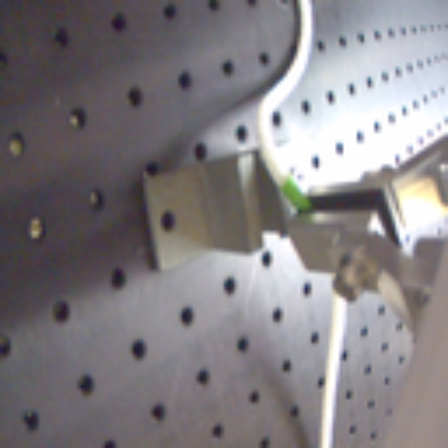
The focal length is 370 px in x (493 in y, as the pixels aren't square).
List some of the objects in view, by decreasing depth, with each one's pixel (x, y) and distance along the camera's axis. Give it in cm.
white cable: [306, 29], 19.1 cm
metal bracket: [229, 201], 14.7 cm
perforated metal panel: [99, 348], 13.8 cm

